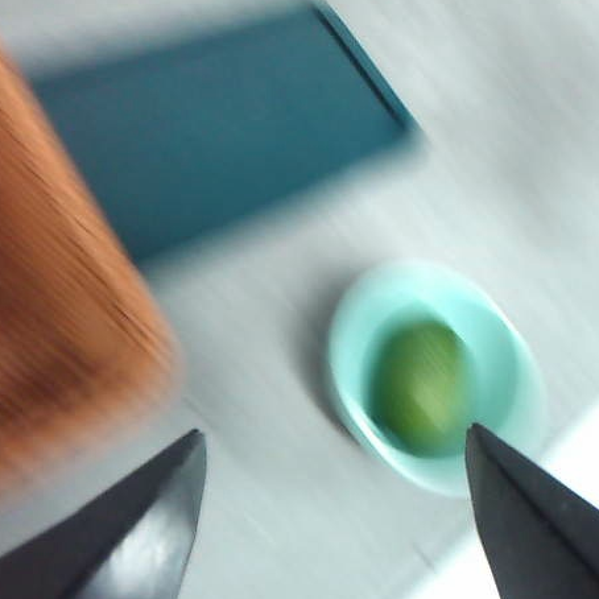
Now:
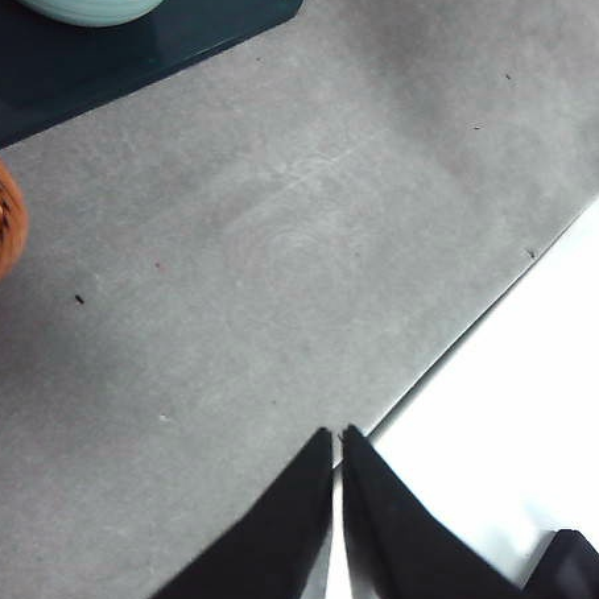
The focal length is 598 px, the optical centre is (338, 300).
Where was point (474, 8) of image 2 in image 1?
[569, 126]
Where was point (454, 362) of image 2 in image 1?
hidden
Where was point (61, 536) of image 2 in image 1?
out of view
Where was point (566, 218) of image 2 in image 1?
out of view
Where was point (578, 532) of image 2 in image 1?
out of view
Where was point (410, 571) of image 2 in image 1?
on the gripper
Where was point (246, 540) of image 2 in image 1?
on the gripper
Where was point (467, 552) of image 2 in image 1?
on the gripper
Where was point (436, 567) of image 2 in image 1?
on the gripper
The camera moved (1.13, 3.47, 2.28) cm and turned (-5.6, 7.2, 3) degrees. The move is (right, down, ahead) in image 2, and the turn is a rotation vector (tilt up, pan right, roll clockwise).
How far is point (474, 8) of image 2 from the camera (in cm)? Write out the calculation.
Same point in image 1: (569, 126)
Lens distortion: small
Corrected for the turn = (569, 126) rotated by (5.6, -7.2, -3) degrees = (482, 59)
Parallax in y = 59 - 8 = 51 px
Pixels from centre = 59 - 300 = -241 px
Depth = (focal length · move down - pixels from centre · move ahead) / parallax = (598 · 3.47 - (-241) · 2.28) / 51 = (2075.06 - (-549.48)) / 51 = 2624.54 / 51 = 51.5 cm
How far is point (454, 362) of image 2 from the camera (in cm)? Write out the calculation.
Same point in image 1: hidden, so can't triangulate
Estimated depth ≈ 39.3 cm
